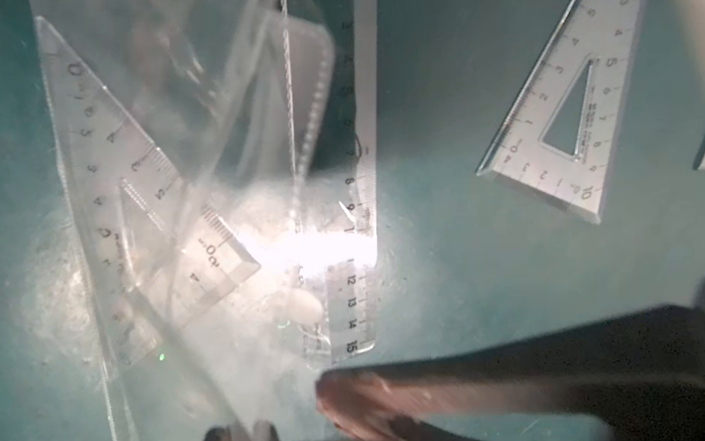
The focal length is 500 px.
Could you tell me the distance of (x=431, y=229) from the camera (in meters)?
0.201

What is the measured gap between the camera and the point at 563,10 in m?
0.184

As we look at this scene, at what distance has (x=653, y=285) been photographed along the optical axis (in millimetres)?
272

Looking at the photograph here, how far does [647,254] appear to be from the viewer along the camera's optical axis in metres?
0.260

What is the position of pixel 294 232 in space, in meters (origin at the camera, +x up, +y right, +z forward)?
(-0.003, -0.022, 0.177)

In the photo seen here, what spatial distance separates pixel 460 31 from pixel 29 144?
0.136 m

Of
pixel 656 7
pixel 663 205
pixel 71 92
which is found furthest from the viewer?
pixel 663 205

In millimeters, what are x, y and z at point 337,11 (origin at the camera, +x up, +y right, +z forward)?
(58, -5, 148)

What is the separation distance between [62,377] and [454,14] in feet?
0.565

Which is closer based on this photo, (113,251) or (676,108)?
(113,251)

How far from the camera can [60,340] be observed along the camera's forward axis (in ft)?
0.504

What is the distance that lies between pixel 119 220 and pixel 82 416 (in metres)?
0.074

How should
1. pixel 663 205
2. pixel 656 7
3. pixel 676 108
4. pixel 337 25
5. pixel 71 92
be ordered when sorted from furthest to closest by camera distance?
pixel 663 205 > pixel 676 108 > pixel 656 7 > pixel 337 25 > pixel 71 92

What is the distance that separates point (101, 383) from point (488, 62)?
0.553ft

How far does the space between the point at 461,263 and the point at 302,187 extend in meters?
0.078

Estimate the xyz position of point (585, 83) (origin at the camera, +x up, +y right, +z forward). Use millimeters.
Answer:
(47, 80, 201)

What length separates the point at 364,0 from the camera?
151mm

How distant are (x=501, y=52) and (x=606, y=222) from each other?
0.095 meters

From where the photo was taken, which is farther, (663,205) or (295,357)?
(663,205)

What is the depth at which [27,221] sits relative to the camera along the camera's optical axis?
0.132 meters

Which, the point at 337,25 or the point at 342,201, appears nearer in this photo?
the point at 337,25

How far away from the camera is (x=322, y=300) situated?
7.66 inches

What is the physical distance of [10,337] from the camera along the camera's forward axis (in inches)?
5.71
